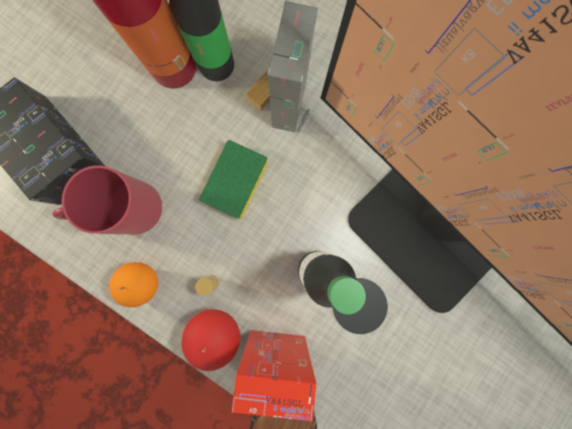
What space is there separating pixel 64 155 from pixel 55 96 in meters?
0.145

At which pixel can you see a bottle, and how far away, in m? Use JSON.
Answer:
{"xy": [330, 281], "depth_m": 0.287}

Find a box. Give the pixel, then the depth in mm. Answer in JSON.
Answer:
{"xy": [38, 144], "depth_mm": 441}

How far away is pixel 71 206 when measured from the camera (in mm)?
405

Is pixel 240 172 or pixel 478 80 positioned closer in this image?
pixel 478 80

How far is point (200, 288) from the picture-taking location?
44.7 cm

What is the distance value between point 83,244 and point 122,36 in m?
0.312

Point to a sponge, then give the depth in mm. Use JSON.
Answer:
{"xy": [234, 180], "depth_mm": 473}

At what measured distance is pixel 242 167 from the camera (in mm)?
474

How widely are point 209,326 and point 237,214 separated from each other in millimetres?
161

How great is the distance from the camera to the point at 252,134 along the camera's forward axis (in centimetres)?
51.0

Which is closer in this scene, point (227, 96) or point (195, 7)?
point (195, 7)

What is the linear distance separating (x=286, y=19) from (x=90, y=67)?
36.3cm

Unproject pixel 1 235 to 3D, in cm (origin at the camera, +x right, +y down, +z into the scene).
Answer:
(-116.5, 8.6, 127.3)

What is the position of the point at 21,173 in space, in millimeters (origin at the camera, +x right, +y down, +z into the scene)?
(-373, -57, 437)

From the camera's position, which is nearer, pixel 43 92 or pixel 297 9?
pixel 297 9

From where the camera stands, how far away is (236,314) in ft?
1.598

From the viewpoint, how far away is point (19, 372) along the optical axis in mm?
1232

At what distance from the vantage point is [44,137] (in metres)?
0.442

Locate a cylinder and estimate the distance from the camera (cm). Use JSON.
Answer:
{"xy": [206, 285], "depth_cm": 44.7}

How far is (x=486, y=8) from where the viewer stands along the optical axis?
17.4 centimetres
